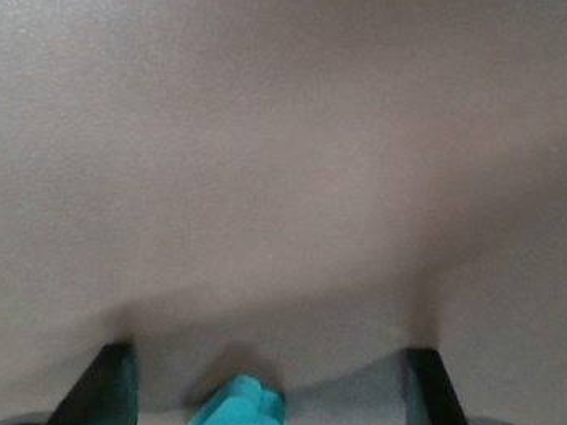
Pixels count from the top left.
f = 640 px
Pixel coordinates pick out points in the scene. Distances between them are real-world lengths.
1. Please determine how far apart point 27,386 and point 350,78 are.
0.110 m
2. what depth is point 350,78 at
0.129 m
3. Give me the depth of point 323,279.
0.148 m
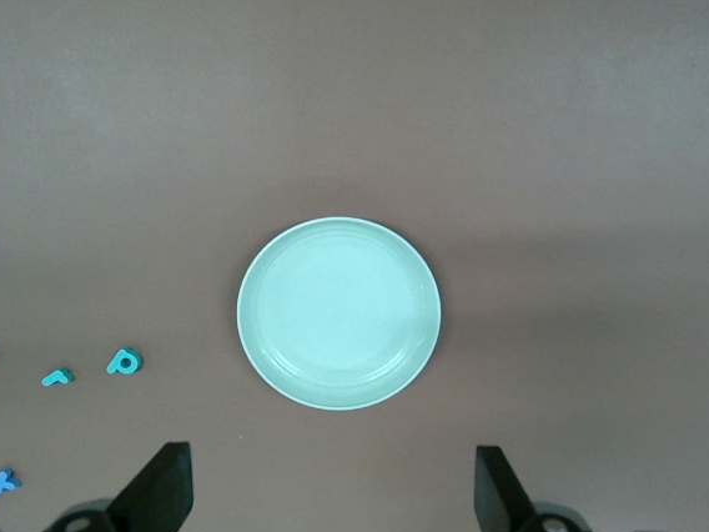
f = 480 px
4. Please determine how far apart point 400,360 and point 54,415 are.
0.377 m
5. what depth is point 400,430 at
0.532 m
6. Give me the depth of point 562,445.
0.539 m
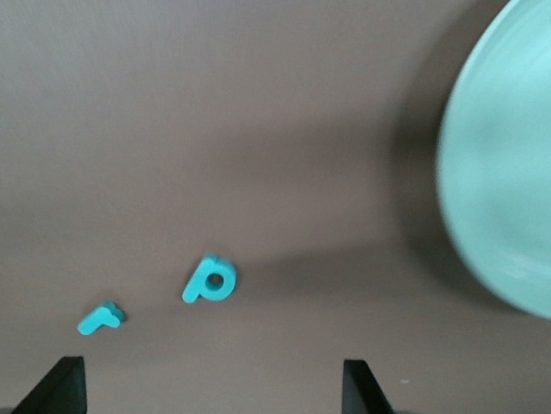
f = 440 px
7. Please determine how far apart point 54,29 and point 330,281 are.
0.208 m
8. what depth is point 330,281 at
0.271 m
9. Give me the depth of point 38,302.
0.266 m
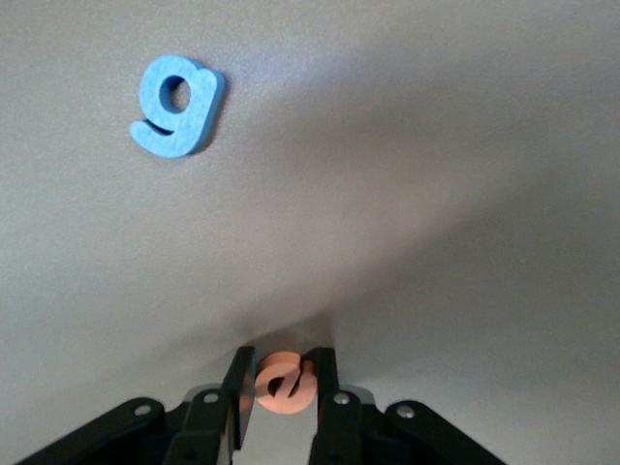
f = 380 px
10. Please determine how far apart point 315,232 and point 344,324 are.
0.040 m
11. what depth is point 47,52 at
0.128 m
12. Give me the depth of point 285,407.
0.157 m
